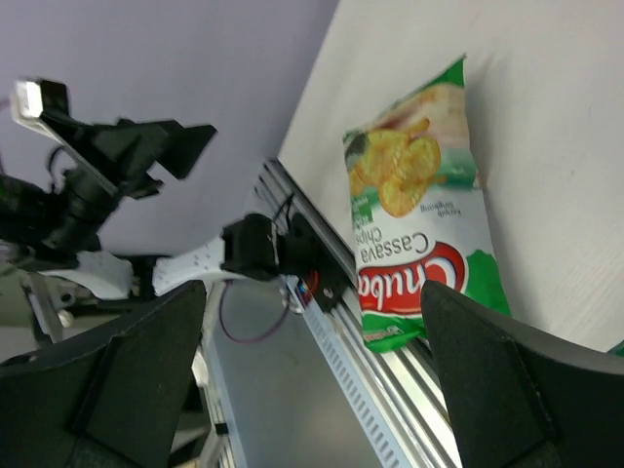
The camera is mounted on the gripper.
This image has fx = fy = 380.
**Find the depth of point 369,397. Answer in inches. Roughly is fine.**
about 19in

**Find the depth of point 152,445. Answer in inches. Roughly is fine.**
about 4in

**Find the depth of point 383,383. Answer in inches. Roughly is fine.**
about 18in

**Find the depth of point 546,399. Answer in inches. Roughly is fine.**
about 3in

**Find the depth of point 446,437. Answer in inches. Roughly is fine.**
about 15in

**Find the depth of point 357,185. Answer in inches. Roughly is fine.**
about 16in

